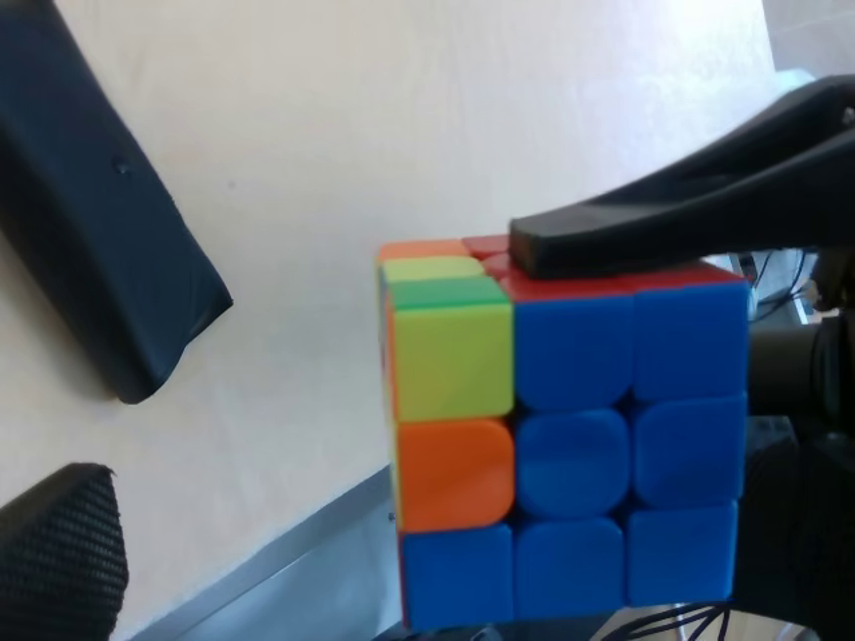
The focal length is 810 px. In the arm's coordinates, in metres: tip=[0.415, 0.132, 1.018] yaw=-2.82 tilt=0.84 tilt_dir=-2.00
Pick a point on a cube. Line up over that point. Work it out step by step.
Cube: pixel (588, 454)
Going straight down, the gripper lands at: (413, 508)
Gap right in the image ≈ 0.022 m
Gap up in the image ≈ 0.008 m
Image right, in the arm's axes = (cos(yaw), sin(yaw)) = (cos(-2.82), sin(-2.82)) = (-0.949, -0.316)
Image up, in the arm's axes = (-sin(yaw), cos(yaw)) = (0.316, -0.949)
Move = gap right × image right + gap up × image up = 0.022 × (-0.949, -0.316) + 0.008 × (0.316, -0.949) = (-0.018, -0.015) m
Target = tip + move = (0.415, 0.132) + (-0.018, -0.015) = (0.397, 0.117) m
Distance to move = √((-0.018)² + (-0.015)²) = 0.023 m
Already lined up (within 0.02 m)? 0.023 ≥ 0.02, so no
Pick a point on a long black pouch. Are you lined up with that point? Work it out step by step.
Long black pouch: pixel (107, 227)
Going straight down, the gripper lands at: (413, 508)
Gap right in the image ≈ 0.015 m (measured in the arm's xy plane; from this camera angle, the point appears left of the landing spot)
Gap up in the image ≈ 0.105 m
Image right, in the arm's axes = (cos(yaw), sin(yaw)) = (cos(-2.82), sin(-2.82)) = (-0.949, -0.316)
Image up, in the arm's axes = (-sin(yaw), cos(yaw)) = (0.316, -0.949)
Move = gap right × image right + gap up × image up = 0.015 × (-0.949, -0.316) + 0.105 × (0.316, -0.949) = (0.019, -0.104) m
Target = tip + move = (0.415, 0.132) + (0.019, -0.104) = (0.434, 0.028) m
Distance to move = √(0.019² + (-0.104)²) = 0.106 m
Lined up (within 0.02 m)? 0.106 ≥ 0.02, so no
